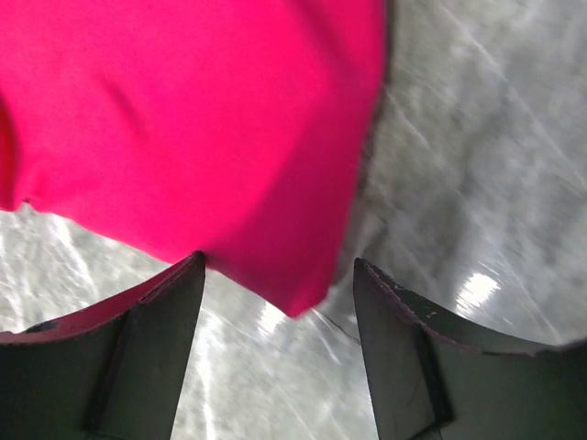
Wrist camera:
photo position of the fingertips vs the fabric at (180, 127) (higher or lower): lower
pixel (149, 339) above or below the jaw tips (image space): below
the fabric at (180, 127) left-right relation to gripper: left
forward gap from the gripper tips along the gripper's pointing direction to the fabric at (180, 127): 5.2 cm
